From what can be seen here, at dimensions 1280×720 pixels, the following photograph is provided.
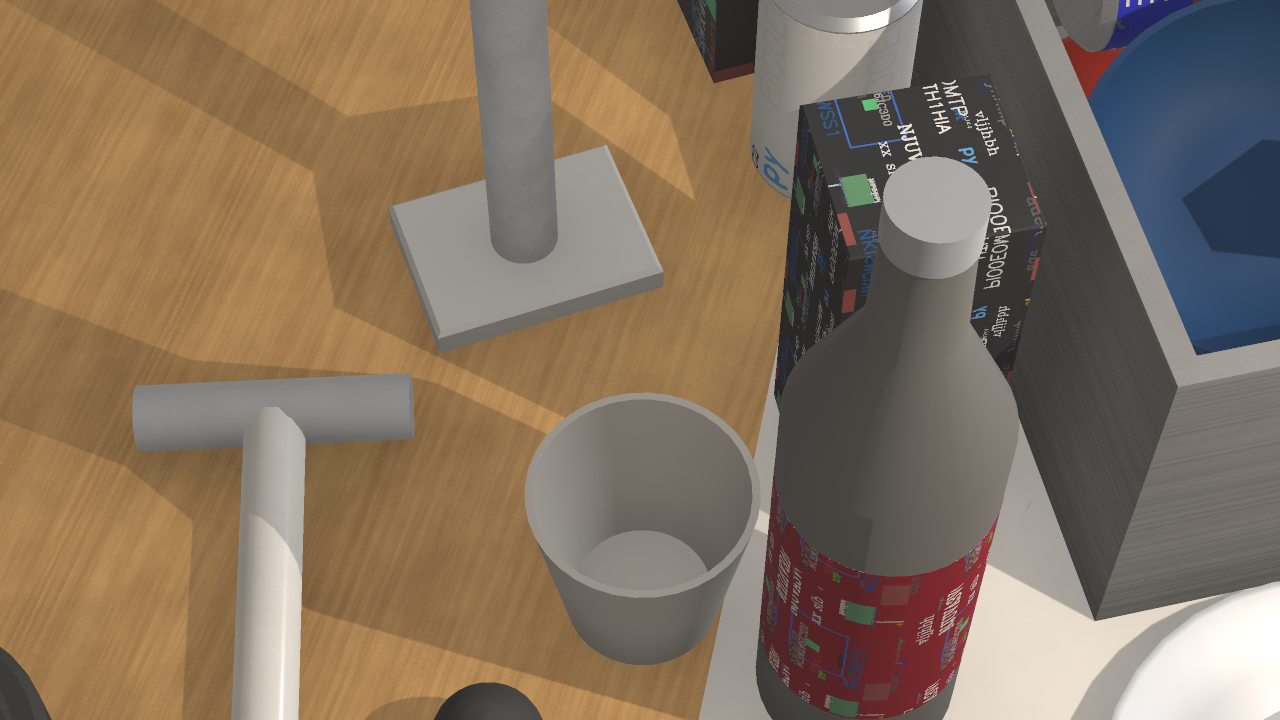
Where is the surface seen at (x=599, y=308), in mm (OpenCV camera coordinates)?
(-17, -22, 1002)

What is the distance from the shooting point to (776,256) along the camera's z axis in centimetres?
101.7

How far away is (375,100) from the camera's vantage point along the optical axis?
1064 millimetres

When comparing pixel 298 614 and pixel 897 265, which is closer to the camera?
pixel 897 265

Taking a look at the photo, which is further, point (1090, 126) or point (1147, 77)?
point (1147, 77)

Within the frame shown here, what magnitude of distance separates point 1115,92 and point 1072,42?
0.237 feet

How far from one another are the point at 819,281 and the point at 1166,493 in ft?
0.474

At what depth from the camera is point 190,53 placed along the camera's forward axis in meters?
1.078

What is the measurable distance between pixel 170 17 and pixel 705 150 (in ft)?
0.842

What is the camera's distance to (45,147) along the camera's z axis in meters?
1.049

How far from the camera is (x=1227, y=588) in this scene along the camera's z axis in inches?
36.38

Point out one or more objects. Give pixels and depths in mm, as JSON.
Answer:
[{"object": "bottle", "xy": [889, 474], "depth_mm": 723}]

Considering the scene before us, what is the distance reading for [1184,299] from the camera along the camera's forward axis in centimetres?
93.0

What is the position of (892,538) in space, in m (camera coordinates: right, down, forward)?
(0.079, 0.056, 0.742)

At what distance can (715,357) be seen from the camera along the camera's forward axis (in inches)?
38.92

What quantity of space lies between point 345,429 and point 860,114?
26.0cm

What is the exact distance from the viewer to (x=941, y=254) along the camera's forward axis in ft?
2.143
